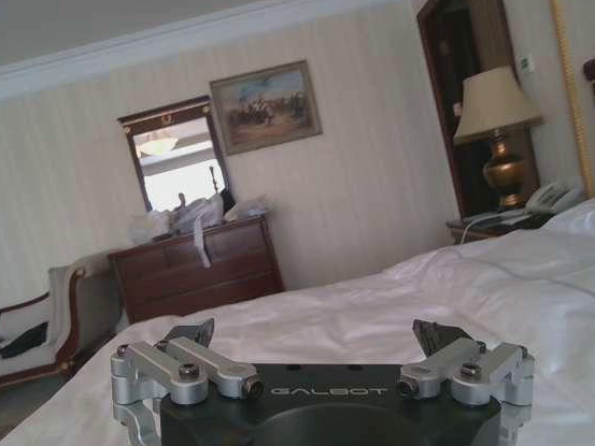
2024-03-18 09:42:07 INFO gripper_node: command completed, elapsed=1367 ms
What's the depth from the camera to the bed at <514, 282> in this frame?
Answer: around 0.90m
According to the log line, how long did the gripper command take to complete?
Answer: The command took 1367 ms to complete.
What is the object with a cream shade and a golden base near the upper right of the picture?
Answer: A table lamp
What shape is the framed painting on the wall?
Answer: The framed painting is rectangular.
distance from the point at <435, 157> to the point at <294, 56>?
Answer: around 1.44m
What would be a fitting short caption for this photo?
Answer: Robot gripper over a hotel-style bed
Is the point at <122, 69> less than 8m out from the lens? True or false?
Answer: true
